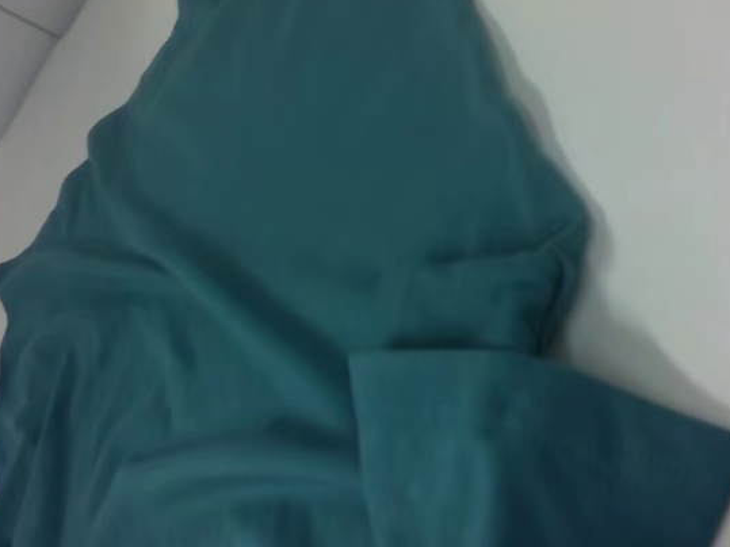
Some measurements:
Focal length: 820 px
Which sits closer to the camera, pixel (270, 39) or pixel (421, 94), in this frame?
Pixel (421, 94)

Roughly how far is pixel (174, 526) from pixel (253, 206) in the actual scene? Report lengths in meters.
Approx. 0.157 meters

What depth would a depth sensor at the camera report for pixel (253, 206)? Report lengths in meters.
Approx. 0.412 meters

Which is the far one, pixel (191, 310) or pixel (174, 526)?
Pixel (191, 310)

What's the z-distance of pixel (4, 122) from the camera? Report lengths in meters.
Approx. 0.989 meters

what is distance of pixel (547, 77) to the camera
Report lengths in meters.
Approx. 0.279 meters

